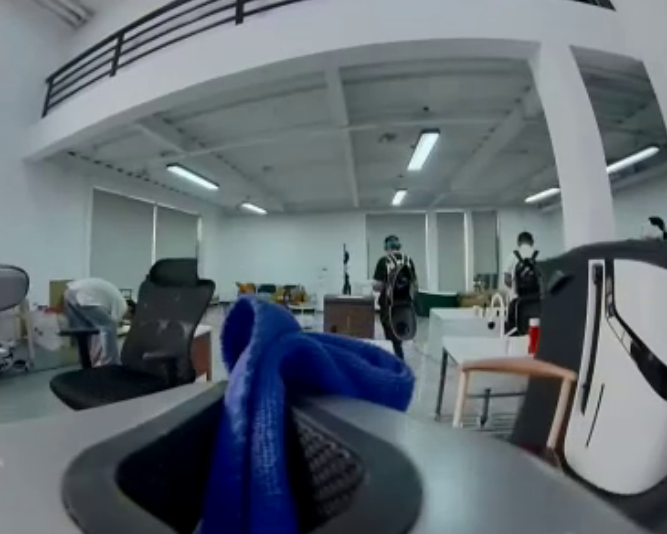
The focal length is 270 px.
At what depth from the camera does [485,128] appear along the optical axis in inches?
125.18

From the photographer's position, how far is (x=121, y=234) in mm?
3863

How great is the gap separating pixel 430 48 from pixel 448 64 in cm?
64.5

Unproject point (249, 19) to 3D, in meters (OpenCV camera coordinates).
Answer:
(-0.580, -2.102, 1.747)

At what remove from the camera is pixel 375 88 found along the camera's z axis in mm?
2342

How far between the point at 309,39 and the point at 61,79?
353.0cm

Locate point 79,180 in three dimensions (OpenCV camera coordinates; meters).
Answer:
(-3.759, -1.311, 2.886)

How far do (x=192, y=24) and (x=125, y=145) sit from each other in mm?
1917

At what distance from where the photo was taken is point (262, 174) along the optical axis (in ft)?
14.557

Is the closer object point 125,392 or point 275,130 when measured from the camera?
point 125,392

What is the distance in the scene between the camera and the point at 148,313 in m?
1.346

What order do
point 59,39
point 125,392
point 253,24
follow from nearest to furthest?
1. point 125,392
2. point 253,24
3. point 59,39

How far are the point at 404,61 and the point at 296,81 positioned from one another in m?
0.926

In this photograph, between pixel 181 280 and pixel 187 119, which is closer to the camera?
pixel 181 280

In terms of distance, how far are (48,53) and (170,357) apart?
4820mm

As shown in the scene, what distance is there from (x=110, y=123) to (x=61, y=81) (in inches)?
70.46

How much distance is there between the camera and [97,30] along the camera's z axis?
2.013 meters

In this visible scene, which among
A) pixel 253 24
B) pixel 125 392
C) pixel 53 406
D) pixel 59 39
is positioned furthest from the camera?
pixel 59 39

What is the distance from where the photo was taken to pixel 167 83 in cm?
163.1

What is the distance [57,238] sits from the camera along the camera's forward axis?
2.634m

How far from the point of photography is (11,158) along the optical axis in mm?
1792

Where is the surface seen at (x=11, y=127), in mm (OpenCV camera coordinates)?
(-3934, -1787, 1691)

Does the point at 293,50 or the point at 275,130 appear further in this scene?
the point at 275,130
